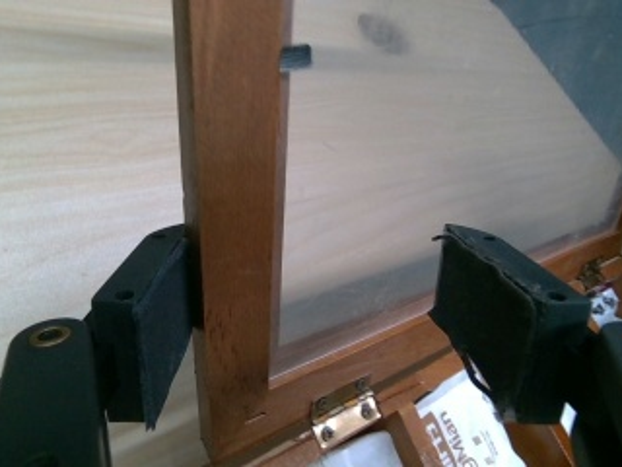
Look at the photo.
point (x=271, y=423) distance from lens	11 cm
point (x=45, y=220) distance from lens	16 cm
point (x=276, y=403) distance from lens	11 cm
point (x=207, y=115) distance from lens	7 cm
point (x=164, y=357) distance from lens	7 cm
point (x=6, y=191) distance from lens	16 cm
